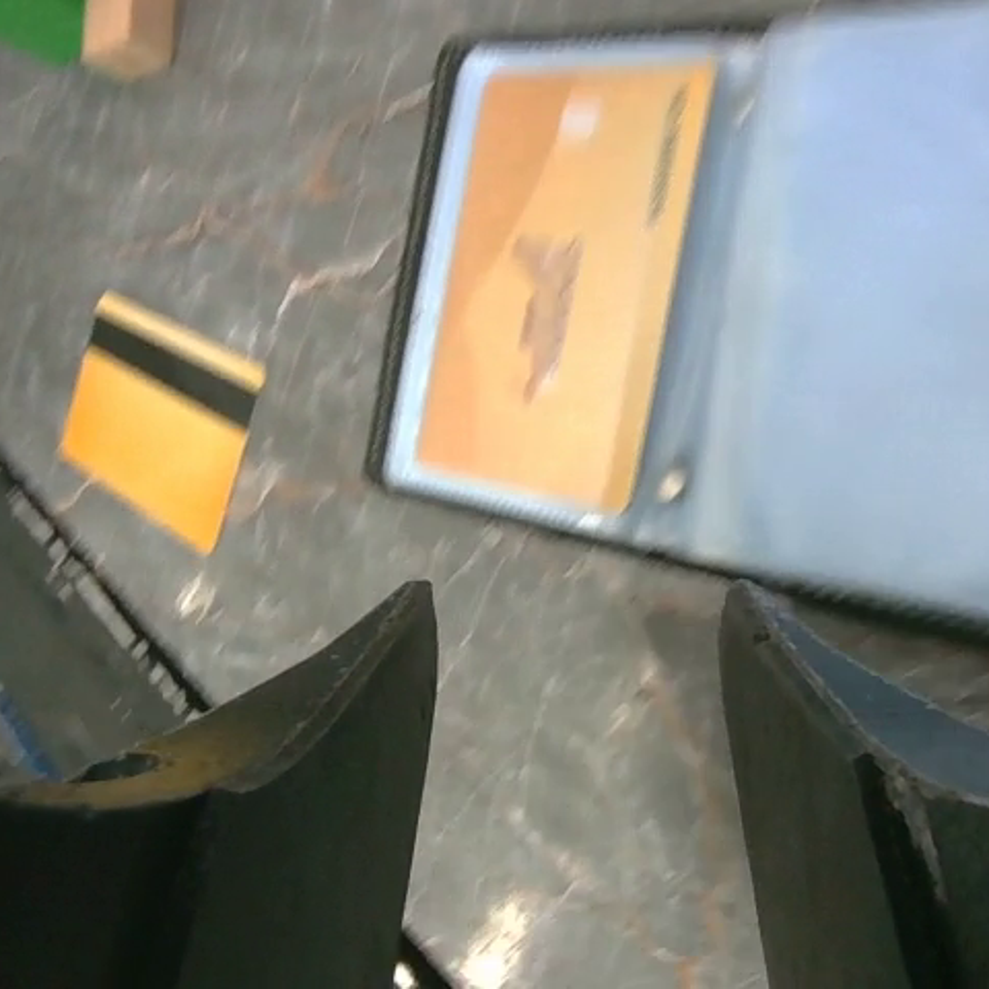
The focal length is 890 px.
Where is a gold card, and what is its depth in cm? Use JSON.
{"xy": [588, 132], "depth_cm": 17.8}
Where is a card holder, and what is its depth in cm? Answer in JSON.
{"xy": [654, 524], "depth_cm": 17.5}
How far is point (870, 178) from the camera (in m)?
0.15
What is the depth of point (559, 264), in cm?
18.0
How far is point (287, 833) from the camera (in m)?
0.07
